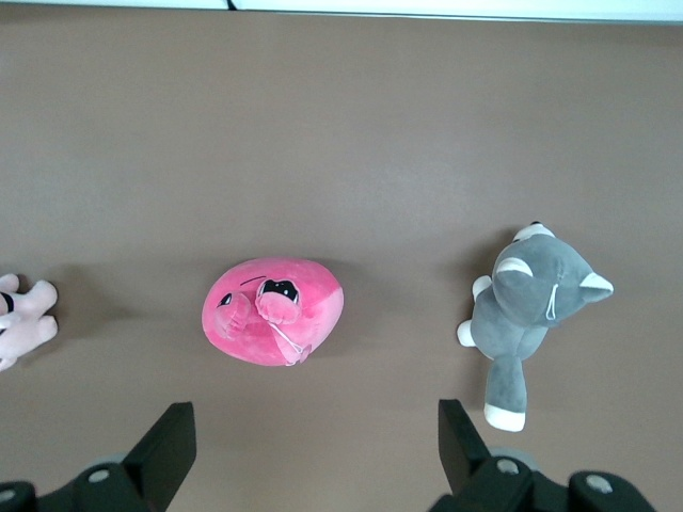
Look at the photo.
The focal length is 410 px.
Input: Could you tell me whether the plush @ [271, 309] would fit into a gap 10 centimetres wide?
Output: No
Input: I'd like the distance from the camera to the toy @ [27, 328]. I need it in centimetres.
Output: 59.5 centimetres
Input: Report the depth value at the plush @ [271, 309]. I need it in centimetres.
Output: 45.3 centimetres
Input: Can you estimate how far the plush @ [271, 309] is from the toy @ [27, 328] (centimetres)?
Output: 40.9 centimetres
